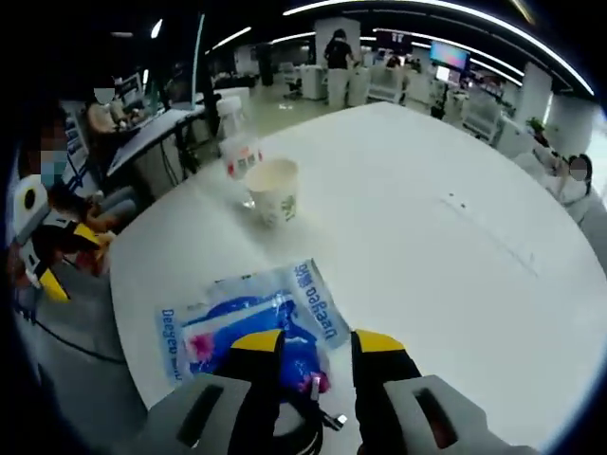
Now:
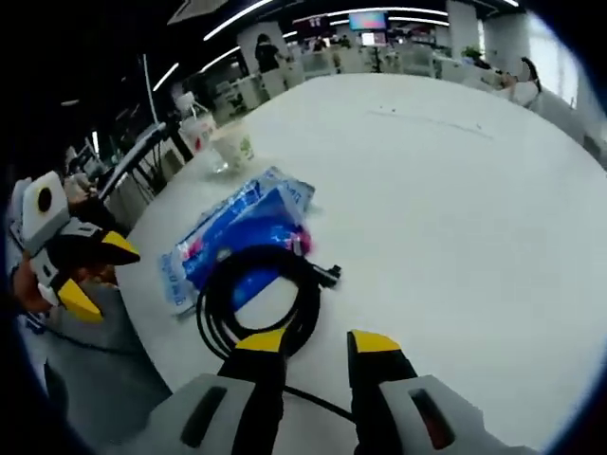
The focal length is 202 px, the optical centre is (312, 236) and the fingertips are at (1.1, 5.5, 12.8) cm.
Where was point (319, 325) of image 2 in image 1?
[322, 451]
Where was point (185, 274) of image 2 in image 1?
[188, 365]
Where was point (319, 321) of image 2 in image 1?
[322, 450]
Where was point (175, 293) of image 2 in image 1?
[175, 367]
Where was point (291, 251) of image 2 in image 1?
[307, 394]
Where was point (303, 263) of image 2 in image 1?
[315, 406]
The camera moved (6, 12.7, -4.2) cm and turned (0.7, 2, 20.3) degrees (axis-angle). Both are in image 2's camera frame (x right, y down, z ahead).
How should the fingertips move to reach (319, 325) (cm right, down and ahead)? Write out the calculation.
Match in image 1: (322, 451)
Lens distortion: too large to triangulate
Depth by eye ≈ 15.2 cm
Right of the camera ≈ 0.6 cm
Down from the camera ≈ 7.2 cm
Offset = (right, down, depth) - fingertips = (0.6, 7.2, 15.2) - (1.1, 5.5, 12.8) = (-0.5, 1.7, 2.4) cm
Would closing now pinch that exact spot? no
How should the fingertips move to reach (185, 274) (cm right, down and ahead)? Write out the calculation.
Match in image 1: (188, 365)
Lens distortion: too large to triangulate
Depth by eye ≈ 16.6 cm
Right of the camera ≈ -12.4 cm
Down from the camera ≈ 3.7 cm
Offset = (right, down, depth) - fingertips = (-12.4, 3.7, 16.6) - (1.1, 5.5, 12.8) = (-13.5, -1.8, 3.8) cm
Would closing now pinch that exact spot? no
